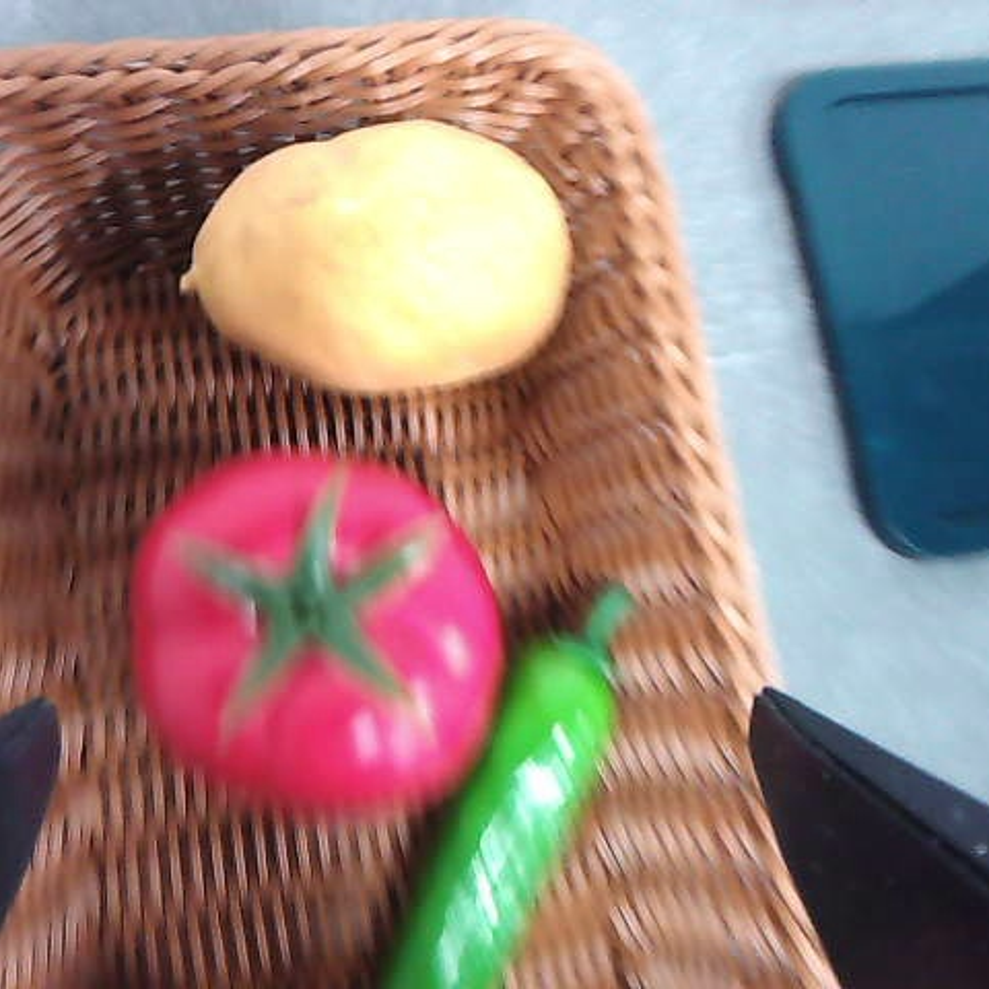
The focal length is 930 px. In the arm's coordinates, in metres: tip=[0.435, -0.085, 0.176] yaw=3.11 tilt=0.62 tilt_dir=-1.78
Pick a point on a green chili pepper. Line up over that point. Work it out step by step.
Green chili pepper: at (518, 814)
Spot straight below the gripper: (375, 726)
Offset right in the image ≈ 0.038 m
Offset up in the image ≈ -0.020 m
Image right, in the arm's axes = (cos(yaw), sin(yaw)) = (cos(3.11), sin(3.11)) = (-1.000, 0.032)
Image up, in the arm's axes = (-sin(yaw), cos(yaw)) = (-0.032, -1.000)
Move = offset right × image right + offset up × image up = 0.038 × (-1.000, 0.032) + (-0.020) × (-0.032, -1.000) = (-0.037, 0.021) m
New position = tip + move = (0.435, -0.085) + (-0.037, 0.021) = (0.398, -0.064) m
Length of the move = √((-0.037)² + 0.021²) = 0.043 m
Lined up to begin with (within 0.02 m)? 0.043 ≥ 0.02, so no
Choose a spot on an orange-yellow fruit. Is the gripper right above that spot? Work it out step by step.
Orange-yellow fruit: at (384, 252)
Spot straight below the gripper: (375, 726)
Offset right in the image ≈ 0.002 m
Offset up in the image ≈ 0.104 m
Image right, in the arm's axes = (cos(yaw), sin(yaw)) = (cos(3.11), sin(3.11)) = (-1.000, 0.032)
Image up, in the arm's axes = (-sin(yaw), cos(yaw)) = (-0.032, -1.000)
Move = offset right × image right + offset up × image up = 0.002 × (-1.000, 0.032) + 0.104 × (-0.032, -1.000) = (-0.005, -0.104) m
New position = tip + move = (0.435, -0.085) + (-0.005, -0.104) = (0.430, -0.189) m
Length of the move = √((-0.005)² + (-0.104)²) = 0.104 m
Lined up (within 0.02 m)? 0.104 ≥ 0.02, so no
